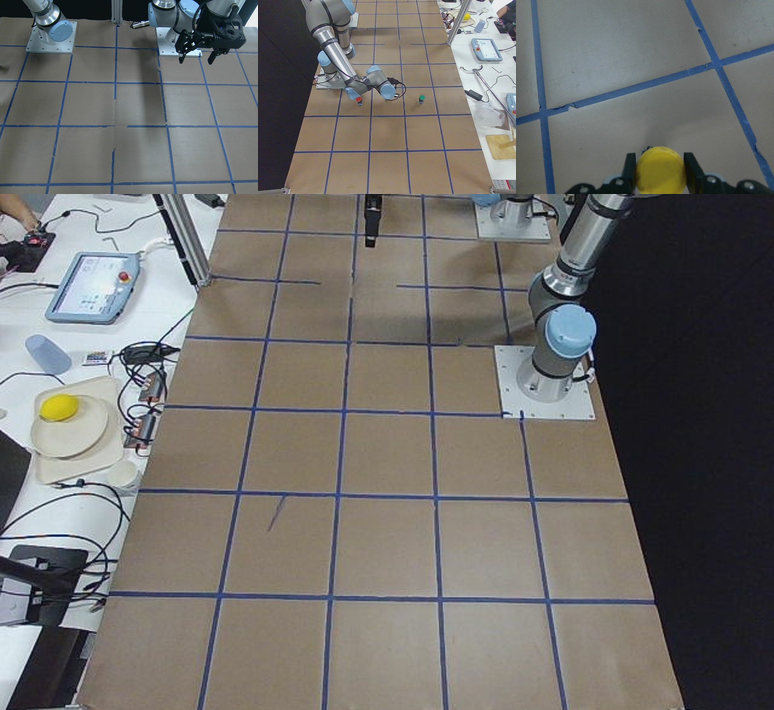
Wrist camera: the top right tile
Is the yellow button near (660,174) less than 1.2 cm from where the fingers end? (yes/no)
No.

